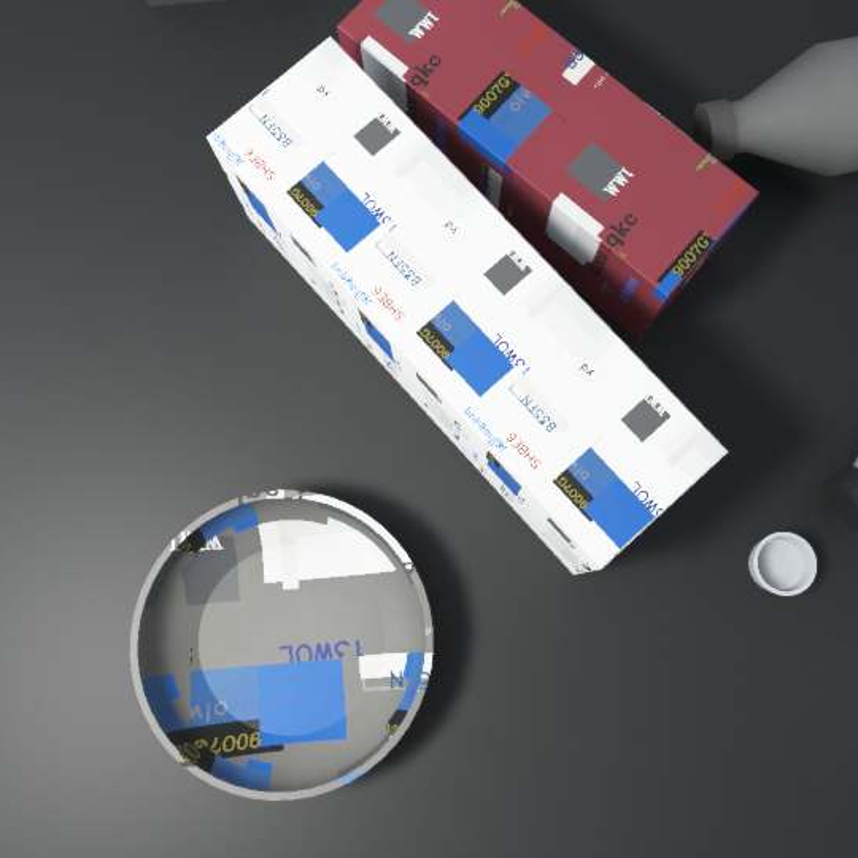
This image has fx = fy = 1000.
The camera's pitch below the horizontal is 80°.
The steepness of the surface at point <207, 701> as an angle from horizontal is 32°.
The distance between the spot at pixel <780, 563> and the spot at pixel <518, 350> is 7.4 in.
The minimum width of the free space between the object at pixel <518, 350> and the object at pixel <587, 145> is 0.5 in.
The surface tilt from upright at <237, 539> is 50°.
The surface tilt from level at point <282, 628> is 0°.
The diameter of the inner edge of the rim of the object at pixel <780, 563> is 1.1 in.
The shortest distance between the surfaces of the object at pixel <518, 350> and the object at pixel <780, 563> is 2.0 in.
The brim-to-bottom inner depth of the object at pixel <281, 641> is 1.2 in.
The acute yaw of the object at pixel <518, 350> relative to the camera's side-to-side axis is 48°.
